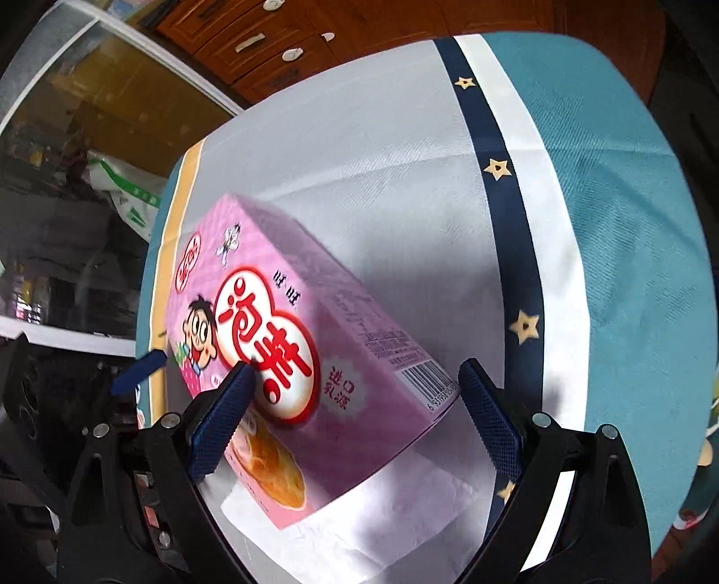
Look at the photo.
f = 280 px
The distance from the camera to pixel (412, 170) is 158 mm.
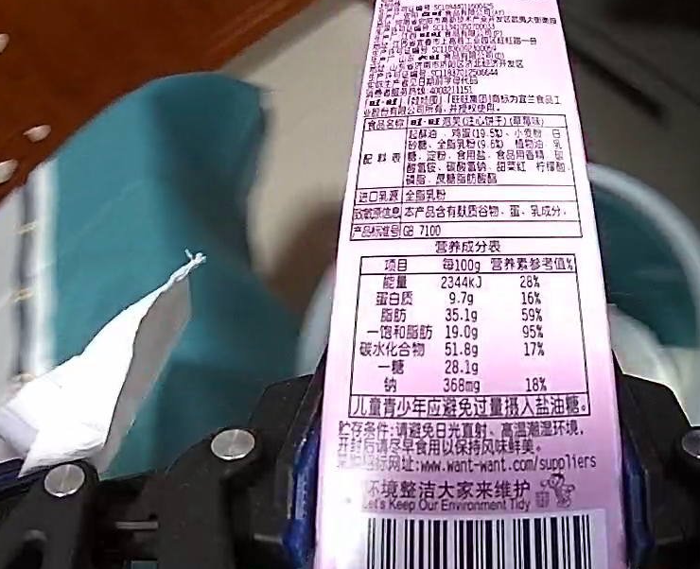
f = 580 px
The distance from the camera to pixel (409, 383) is 87 mm.
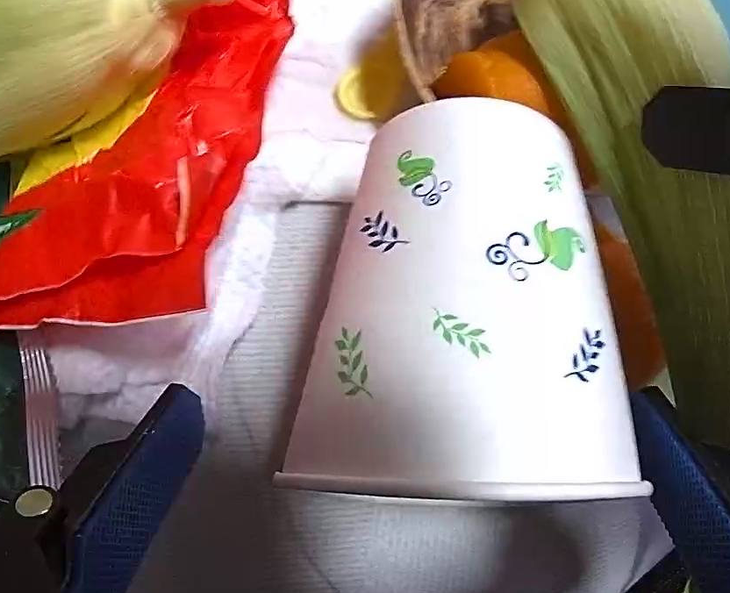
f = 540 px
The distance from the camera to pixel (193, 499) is 129 mm.
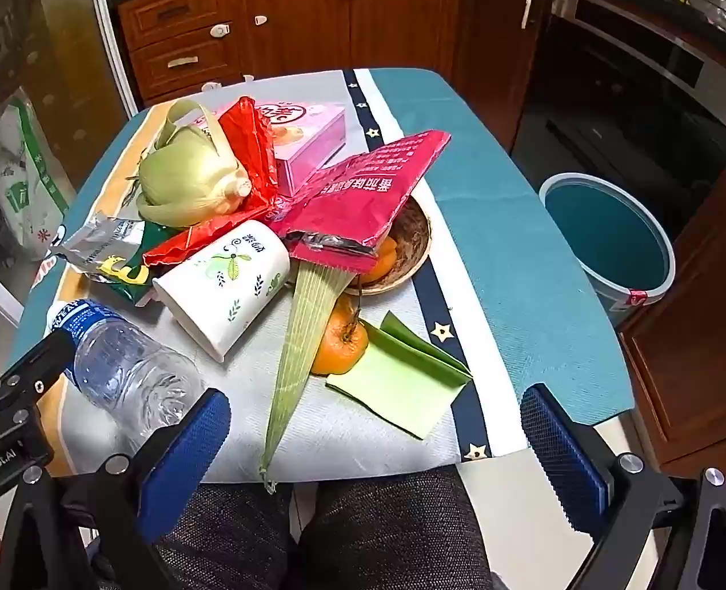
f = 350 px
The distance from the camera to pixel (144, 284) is 248 mm.
